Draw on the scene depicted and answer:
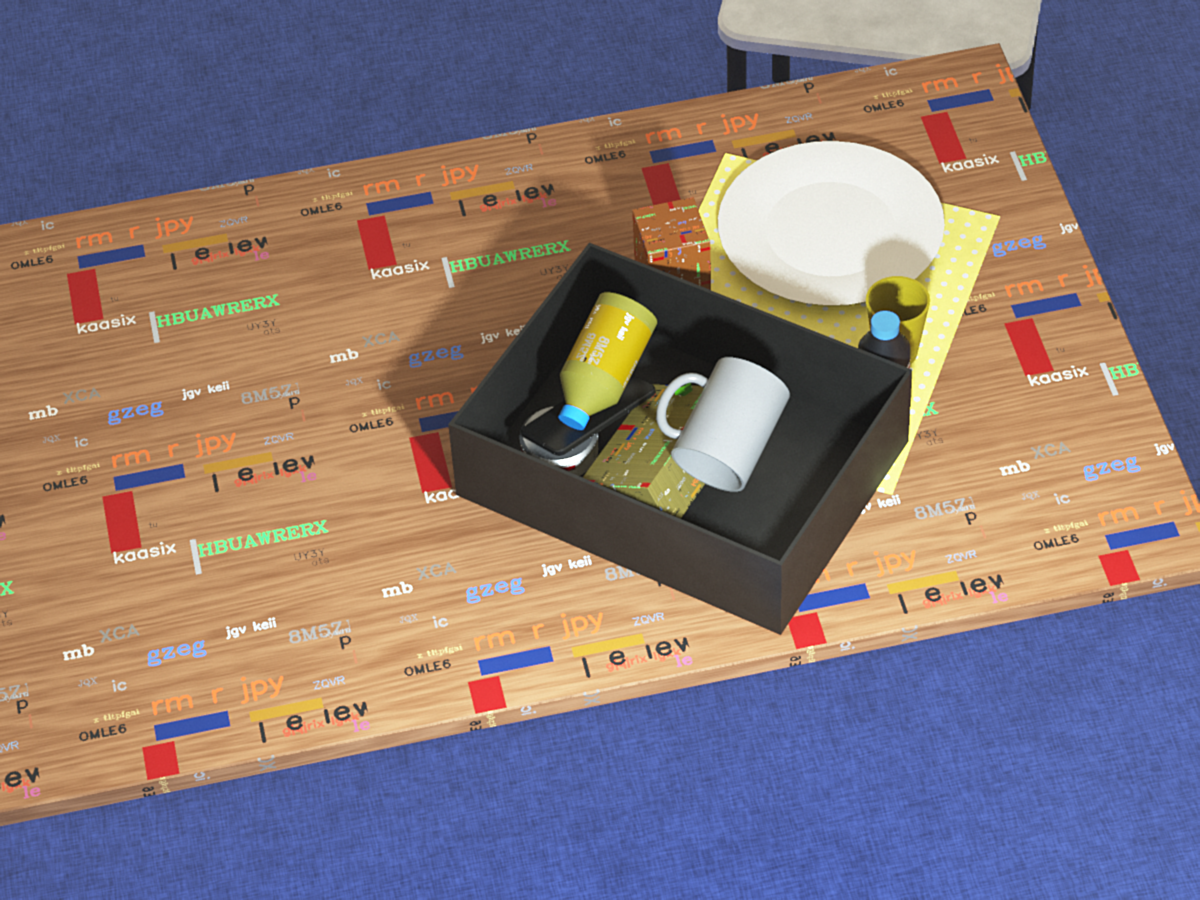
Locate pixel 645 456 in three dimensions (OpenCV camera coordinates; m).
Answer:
(0.048, 0.007, 3.516)

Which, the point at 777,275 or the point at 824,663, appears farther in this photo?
the point at 824,663

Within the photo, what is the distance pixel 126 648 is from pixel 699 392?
669 mm

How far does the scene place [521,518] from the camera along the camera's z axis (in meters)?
3.569

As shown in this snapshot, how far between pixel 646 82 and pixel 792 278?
1493 mm

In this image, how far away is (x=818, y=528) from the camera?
11.300 feet

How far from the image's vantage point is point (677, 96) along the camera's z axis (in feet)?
17.028

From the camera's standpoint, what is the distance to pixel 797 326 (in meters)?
3.583

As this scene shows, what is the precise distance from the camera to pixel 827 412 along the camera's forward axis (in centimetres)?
365.7

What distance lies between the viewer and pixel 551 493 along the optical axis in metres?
3.503

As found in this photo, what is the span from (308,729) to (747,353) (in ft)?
2.157

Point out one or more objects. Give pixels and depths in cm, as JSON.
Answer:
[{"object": "bottle", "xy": [604, 357], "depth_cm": 353.5}, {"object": "plate", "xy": [829, 221], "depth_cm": 384.1}]

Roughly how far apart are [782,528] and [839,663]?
956 mm

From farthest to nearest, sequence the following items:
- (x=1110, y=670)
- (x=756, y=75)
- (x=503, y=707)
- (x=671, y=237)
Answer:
(x=756, y=75), (x=1110, y=670), (x=671, y=237), (x=503, y=707)

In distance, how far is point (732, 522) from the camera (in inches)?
140.27

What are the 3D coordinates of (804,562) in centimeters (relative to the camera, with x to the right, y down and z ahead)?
(21.3, 11.7, 344.5)

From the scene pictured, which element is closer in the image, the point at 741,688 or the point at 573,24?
the point at 741,688

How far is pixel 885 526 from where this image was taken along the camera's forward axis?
11.675ft
